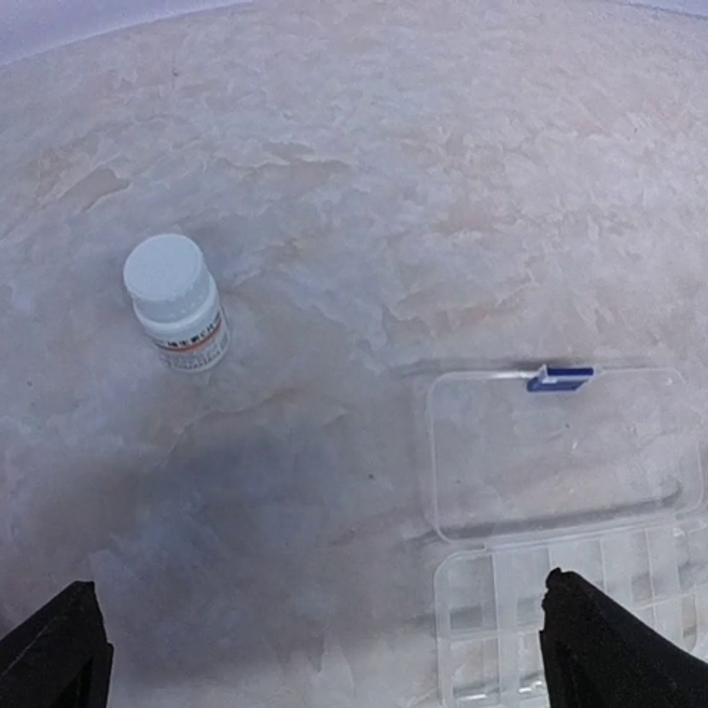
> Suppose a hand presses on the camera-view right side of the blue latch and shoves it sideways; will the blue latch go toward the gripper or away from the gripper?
Toward the gripper.
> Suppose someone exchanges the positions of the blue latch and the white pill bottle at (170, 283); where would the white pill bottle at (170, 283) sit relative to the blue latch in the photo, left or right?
Right.
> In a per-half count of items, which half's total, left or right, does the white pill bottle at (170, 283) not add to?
Right.
